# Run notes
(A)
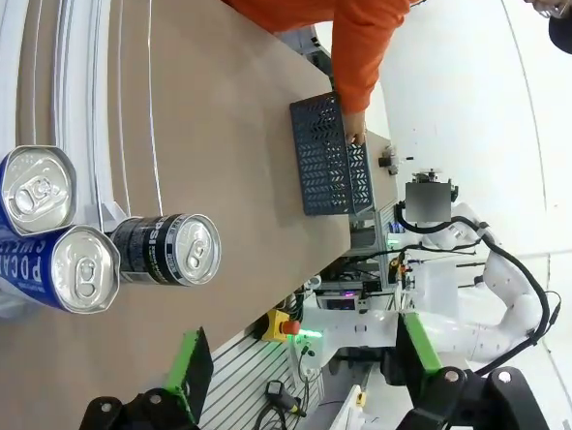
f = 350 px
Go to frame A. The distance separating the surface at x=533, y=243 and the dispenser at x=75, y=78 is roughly 3.99 meters.
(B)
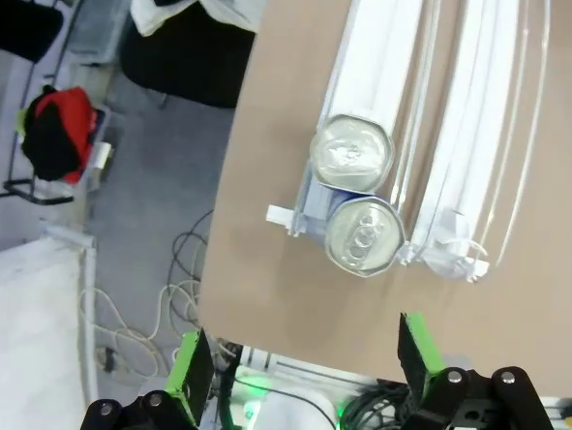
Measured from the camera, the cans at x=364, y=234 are 0.22 meters away.
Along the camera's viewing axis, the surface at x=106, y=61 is 1.20 meters out.
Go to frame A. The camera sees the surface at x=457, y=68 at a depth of 3.28 meters.
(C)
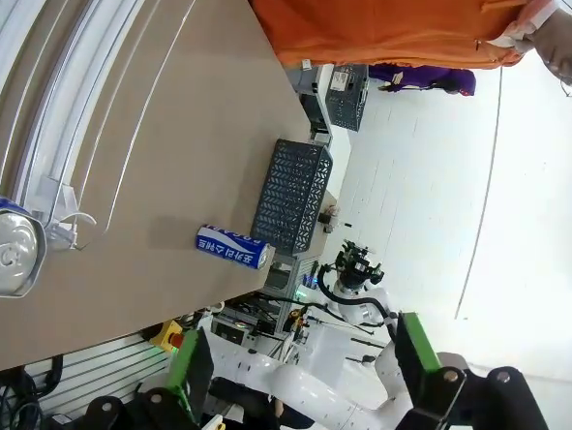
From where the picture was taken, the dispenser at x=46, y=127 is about 0.27 meters away.
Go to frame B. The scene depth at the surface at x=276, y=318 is 0.39 meters.
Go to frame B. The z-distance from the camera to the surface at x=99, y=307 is 1.47 meters.
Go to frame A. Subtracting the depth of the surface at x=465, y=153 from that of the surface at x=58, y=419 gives -3.12 meters.
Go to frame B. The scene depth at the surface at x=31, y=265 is 1.16 meters.
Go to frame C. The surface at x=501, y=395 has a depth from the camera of 0.08 meters.
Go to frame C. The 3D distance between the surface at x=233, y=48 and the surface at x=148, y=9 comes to 0.23 meters.
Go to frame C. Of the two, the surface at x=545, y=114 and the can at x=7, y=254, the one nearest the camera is the can at x=7, y=254.
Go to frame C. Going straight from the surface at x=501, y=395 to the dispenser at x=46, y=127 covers 0.37 meters.
